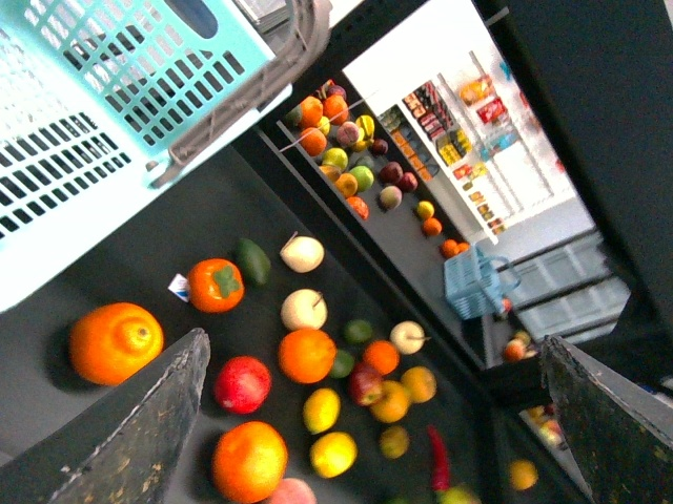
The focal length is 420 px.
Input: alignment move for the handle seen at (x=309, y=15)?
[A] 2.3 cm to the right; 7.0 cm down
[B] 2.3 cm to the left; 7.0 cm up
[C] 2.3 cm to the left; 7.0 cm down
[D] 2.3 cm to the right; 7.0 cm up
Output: B
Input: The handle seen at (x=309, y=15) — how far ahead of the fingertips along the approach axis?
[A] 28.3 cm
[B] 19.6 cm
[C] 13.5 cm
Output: B
